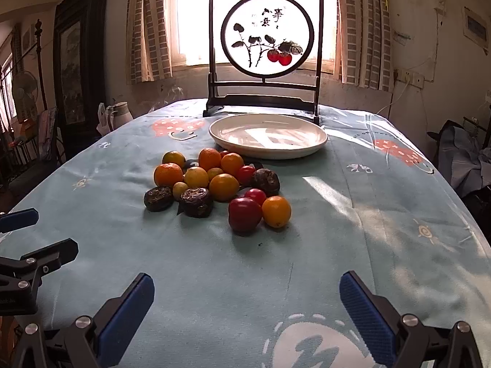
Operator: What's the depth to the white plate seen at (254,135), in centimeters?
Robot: Roughly 49.4 centimeters from the viewpoint.
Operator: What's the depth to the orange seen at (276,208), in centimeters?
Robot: Roughly 25.0 centimeters from the viewpoint.
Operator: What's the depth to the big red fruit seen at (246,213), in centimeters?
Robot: Roughly 24.3 centimeters from the viewpoint.
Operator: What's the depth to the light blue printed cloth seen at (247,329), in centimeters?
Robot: Roughly 15.6 centimeters from the viewpoint.
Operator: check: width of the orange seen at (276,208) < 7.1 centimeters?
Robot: yes
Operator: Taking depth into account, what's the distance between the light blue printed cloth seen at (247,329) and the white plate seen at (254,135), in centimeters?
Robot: Approximately 43.0 centimeters.
